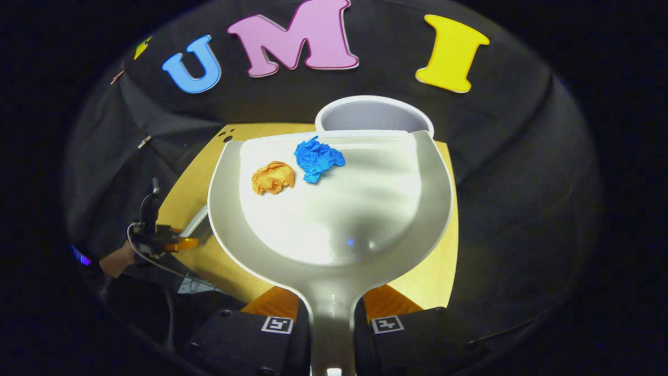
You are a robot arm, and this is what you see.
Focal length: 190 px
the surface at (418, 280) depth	30.2 cm
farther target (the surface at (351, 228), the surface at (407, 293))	the surface at (407, 293)
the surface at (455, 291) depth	32.8 cm
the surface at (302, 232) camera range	14.9 cm
